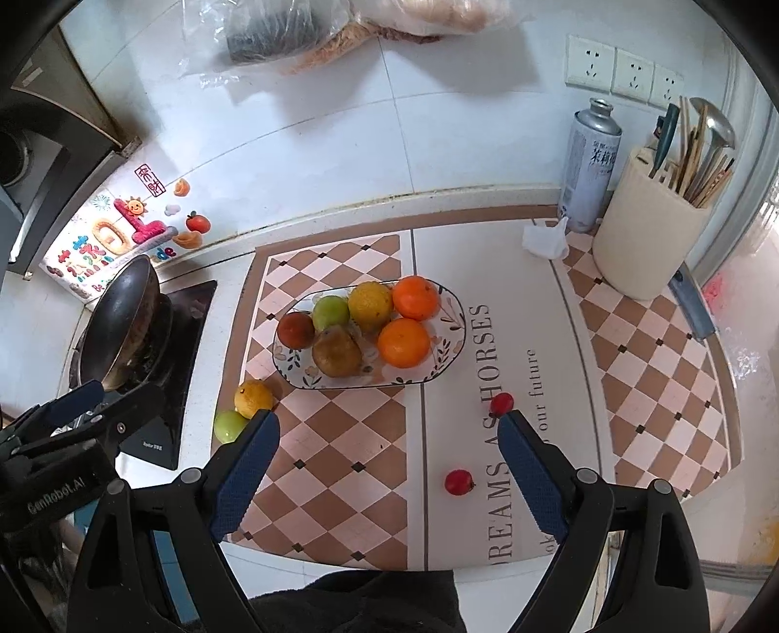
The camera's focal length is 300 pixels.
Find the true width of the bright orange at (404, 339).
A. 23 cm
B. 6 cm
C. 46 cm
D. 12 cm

B

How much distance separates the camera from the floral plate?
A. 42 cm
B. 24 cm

A

